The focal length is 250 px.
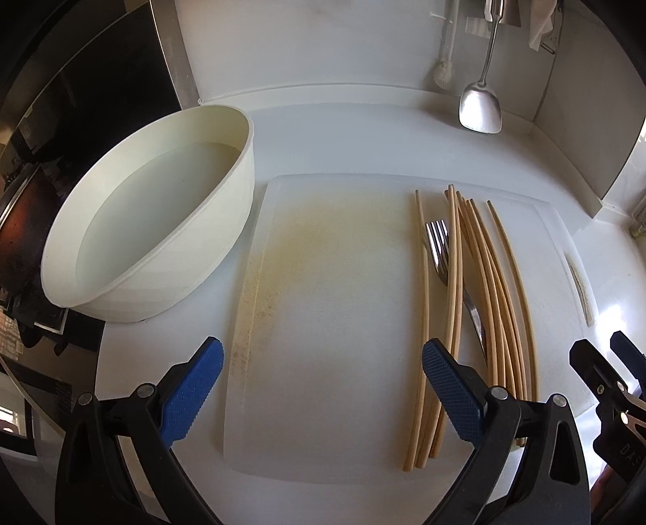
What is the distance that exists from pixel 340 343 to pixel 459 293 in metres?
0.094

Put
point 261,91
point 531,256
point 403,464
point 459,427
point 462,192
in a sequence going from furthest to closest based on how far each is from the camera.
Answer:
point 261,91
point 462,192
point 531,256
point 403,464
point 459,427

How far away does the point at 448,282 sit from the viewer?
0.168 metres

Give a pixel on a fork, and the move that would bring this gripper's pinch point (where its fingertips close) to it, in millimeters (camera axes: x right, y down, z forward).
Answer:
(440,250), offset (95, -50, 54)

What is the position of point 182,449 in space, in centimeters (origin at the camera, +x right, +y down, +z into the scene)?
(-10.7, 13.6, 12.8)

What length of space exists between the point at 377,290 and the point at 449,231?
0.082 metres

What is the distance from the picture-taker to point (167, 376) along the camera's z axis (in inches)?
2.81

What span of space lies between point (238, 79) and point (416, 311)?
0.474 m

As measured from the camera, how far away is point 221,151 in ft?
0.880

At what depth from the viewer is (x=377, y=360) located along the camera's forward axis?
15.5cm

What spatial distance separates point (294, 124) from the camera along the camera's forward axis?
337mm

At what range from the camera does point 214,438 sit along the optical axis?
0.442 feet

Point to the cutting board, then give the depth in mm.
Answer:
(331, 315), 173 mm

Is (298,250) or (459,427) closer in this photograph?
(459,427)

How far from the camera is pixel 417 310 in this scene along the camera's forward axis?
0.561 feet

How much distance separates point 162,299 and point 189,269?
0.115 feet

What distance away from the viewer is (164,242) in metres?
0.128

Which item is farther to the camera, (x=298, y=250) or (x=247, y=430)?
(x=298, y=250)

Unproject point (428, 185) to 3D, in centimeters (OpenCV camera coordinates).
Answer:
(11.4, -9.1, 24.0)
